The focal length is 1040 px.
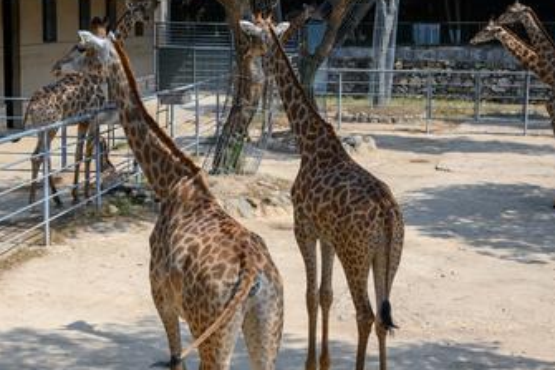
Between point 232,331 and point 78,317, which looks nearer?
point 232,331

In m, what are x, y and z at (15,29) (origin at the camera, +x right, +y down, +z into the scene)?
(-4.88, -2.90, 19.24)

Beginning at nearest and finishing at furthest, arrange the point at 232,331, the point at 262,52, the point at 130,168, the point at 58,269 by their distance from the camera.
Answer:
the point at 232,331
the point at 262,52
the point at 58,269
the point at 130,168

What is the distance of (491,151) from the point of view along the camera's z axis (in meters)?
18.2

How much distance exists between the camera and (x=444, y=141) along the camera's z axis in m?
19.5

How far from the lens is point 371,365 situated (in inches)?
284

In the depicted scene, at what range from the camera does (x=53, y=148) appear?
14.4m

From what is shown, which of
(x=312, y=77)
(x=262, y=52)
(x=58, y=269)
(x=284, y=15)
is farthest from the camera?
(x=284, y=15)

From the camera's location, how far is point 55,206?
1193 centimetres

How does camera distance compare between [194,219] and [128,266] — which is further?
[128,266]

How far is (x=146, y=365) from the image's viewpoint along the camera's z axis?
6991 millimetres

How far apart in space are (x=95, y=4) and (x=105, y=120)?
11918 mm

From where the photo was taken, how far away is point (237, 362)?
713cm

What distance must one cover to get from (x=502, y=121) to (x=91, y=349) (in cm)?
1577

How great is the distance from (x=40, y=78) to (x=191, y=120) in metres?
3.21

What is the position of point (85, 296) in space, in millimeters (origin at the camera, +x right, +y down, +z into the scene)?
(-1595, 921, 8572)

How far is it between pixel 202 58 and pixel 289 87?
22306 mm

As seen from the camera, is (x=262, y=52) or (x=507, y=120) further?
(x=507, y=120)

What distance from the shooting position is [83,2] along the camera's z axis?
22879 millimetres

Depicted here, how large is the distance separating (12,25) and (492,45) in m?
15.6

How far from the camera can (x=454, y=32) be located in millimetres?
35051

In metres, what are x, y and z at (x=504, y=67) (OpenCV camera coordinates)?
(6.38, -3.31, 29.62)

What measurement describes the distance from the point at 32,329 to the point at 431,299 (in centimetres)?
339
